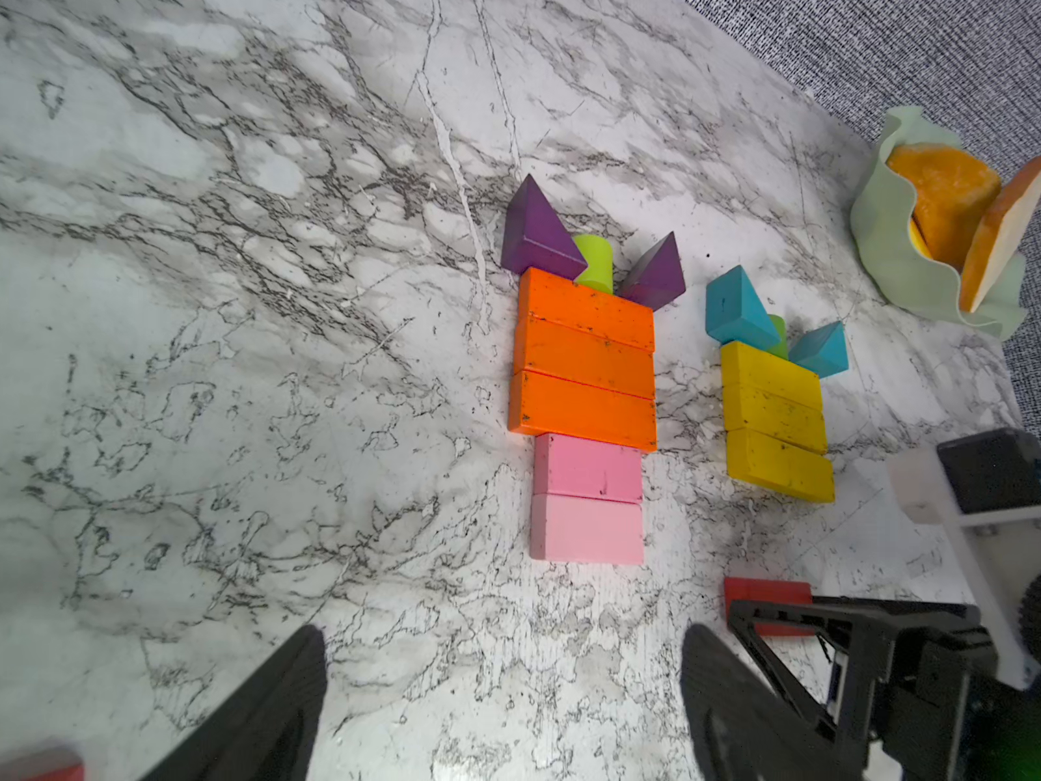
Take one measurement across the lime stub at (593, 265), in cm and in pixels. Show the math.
Actual size ≈ 3.2 cm
Opposite edges: (593, 235), (594, 289)
Apparent size = √((594 - 593)² + (289 - 235)²) = 54 px
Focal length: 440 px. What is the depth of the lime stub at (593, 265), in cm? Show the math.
Distance from the camera = focal length × actual size / apparent size = 440 × 3.2 / 54 = 26.1 cm
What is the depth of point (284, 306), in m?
0.20
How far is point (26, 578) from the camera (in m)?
0.14
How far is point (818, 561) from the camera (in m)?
0.30
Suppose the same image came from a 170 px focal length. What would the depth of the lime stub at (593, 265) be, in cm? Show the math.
Distance from the camera = focal length × actual size / apparent size = 170 × 3.2 / 54 = 10.1 cm
